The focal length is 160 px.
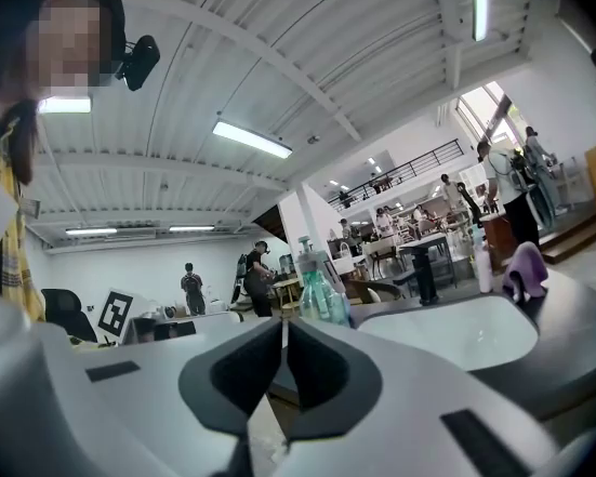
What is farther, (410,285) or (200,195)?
(200,195)

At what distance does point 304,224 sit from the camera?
180.03 inches

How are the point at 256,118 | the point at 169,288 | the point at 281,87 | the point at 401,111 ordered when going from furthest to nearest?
the point at 169,288 → the point at 401,111 → the point at 256,118 → the point at 281,87

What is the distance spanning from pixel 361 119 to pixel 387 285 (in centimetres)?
259.4

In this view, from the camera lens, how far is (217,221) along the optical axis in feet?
13.642

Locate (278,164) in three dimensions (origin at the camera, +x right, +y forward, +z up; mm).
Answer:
(-369, 3031, 1455)

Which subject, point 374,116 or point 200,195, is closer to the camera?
point 374,116

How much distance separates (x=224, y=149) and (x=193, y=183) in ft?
3.309

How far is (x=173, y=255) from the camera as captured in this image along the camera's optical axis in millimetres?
3810

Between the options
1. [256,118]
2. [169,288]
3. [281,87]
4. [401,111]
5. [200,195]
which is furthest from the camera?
[169,288]

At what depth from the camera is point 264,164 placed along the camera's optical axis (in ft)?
9.436

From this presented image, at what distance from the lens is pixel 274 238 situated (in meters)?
5.741

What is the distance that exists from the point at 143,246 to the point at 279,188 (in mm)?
3964

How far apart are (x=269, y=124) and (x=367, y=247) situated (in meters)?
2.661

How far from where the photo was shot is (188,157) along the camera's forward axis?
78.24 inches

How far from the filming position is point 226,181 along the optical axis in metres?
2.632

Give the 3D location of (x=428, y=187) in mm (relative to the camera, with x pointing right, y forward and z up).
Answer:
(4906, 5117, 1851)

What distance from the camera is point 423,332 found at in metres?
0.333

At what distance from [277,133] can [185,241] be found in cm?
389.6

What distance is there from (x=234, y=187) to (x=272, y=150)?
1542mm

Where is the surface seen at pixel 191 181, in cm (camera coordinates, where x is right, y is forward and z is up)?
(-192.0, 252.4, 105.2)

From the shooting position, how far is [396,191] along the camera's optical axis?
572.3 centimetres

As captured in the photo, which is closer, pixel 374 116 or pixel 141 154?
pixel 141 154
